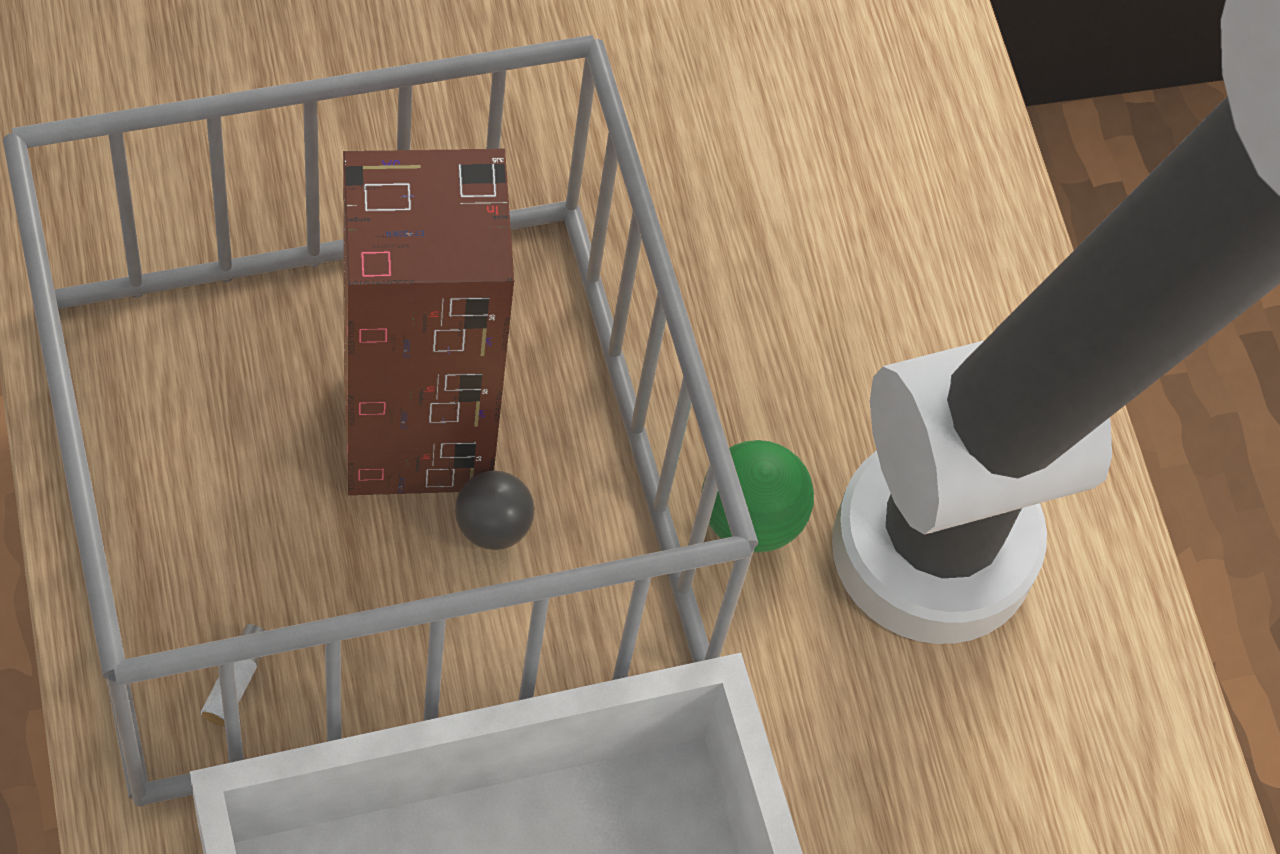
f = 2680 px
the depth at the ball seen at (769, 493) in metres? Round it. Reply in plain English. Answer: Maybe 1.3 meters.
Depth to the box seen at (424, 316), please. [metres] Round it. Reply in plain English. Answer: 1.2 meters or so.
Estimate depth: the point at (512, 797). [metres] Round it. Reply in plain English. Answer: Roughly 1.3 meters.
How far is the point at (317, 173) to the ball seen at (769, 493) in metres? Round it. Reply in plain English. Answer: Somewhere around 0.3 meters.
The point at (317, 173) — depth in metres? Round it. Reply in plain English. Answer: Roughly 1.3 meters from the viewpoint.
